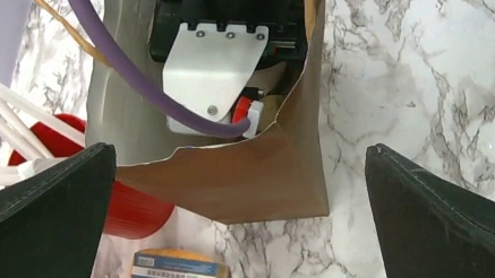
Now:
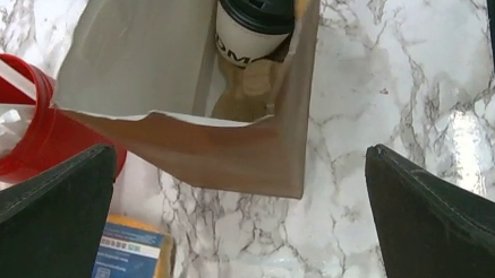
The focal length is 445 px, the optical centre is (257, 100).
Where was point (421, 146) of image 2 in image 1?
[455, 153]
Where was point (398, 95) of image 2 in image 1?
[425, 106]
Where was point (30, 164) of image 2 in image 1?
hidden
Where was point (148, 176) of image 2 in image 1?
hidden
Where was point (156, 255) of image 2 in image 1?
out of view
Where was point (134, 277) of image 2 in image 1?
out of view
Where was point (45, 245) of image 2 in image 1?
on the gripper
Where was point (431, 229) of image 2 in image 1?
on the gripper
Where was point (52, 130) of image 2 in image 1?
hidden
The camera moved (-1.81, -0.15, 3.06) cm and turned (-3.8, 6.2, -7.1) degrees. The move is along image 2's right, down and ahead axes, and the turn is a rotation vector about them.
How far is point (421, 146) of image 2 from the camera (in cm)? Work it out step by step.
Match in image 1: (455, 153)
Lens distortion: small
Without the rotation = (455, 153) rotated by (3.8, -6.2, 7.1) degrees = (393, 142)
Disparity in x = 393 - 421 = -28 px
Pixels from centre = 393 - 257 = 136 px
Depth = (focal length · move right - pixels from centre · move ahead) / disparity = (445 · (-1.81) - 136 · 3.06) / (-28) = (-805.45 - 416.16) / (-28) = -1221.61 / (-28) = 43.6 cm
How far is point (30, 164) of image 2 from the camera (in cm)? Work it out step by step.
Match in image 1: hidden, so can't triangulate
Estimated depth ≈ 37.1 cm
